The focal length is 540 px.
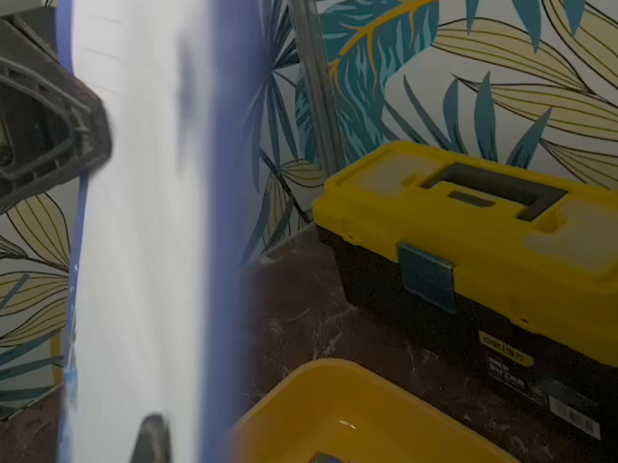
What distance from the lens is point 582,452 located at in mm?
628

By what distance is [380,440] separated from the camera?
2.098 feet

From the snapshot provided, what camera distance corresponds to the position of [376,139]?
0.97 metres

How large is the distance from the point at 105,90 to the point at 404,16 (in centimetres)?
73.8

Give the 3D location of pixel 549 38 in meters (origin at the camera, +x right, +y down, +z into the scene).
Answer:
(0.265, -0.213, 0.691)

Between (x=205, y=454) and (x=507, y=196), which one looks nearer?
(x=205, y=454)

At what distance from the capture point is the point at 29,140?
0.18 meters

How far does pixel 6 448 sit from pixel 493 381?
58.8 centimetres

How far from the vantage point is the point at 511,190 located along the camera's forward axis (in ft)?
2.16

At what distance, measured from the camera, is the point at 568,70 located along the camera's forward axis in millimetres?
697

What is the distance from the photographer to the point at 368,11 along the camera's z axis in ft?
2.79

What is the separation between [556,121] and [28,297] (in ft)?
2.42

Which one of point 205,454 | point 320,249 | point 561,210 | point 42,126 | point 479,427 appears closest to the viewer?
point 205,454

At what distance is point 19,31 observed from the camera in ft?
0.57

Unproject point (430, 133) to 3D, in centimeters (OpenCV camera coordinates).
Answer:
(17.1, -14.4, 88.2)

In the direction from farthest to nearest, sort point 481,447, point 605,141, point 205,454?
point 605,141 → point 481,447 → point 205,454

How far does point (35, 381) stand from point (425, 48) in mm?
747

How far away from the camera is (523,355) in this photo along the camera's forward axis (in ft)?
2.02

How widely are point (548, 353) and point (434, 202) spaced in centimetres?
17.0

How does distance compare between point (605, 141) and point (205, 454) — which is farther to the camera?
point (605, 141)

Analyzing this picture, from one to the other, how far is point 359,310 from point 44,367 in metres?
0.48

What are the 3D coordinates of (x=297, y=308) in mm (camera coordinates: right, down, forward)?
(-27, 99, 838)

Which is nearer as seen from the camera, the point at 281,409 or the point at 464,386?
the point at 281,409
